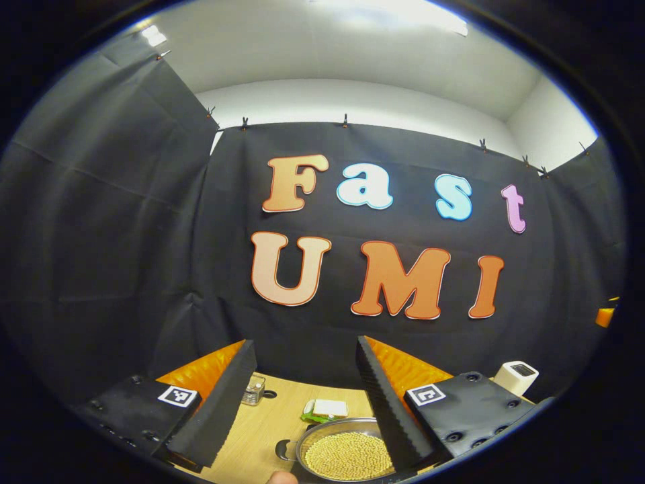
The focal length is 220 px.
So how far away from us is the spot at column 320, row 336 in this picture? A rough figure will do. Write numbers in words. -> seventy-four centimetres
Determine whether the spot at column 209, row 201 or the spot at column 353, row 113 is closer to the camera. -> the spot at column 209, row 201
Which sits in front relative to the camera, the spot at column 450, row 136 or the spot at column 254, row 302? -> the spot at column 254, row 302
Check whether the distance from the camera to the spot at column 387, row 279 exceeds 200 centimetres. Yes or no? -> no
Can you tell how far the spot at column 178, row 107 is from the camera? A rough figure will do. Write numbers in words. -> sixty centimetres
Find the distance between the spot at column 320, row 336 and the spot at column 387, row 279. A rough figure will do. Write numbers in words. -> thirty-five centimetres
